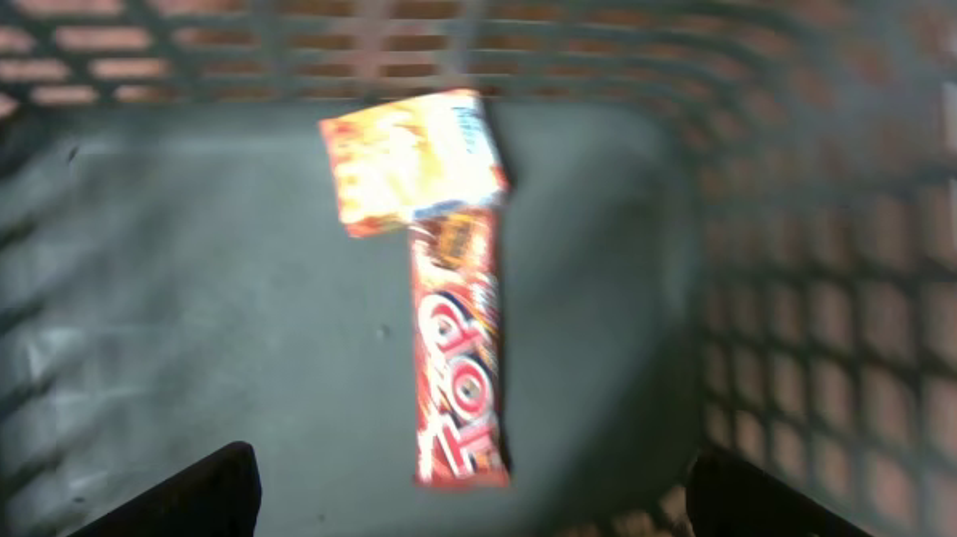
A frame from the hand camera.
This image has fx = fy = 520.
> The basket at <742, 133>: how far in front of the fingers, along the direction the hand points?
The basket at <742, 133> is 19.5cm ahead.
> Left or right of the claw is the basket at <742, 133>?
The answer is right.
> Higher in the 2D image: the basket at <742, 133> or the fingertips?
The basket at <742, 133> is higher in the 2D image.
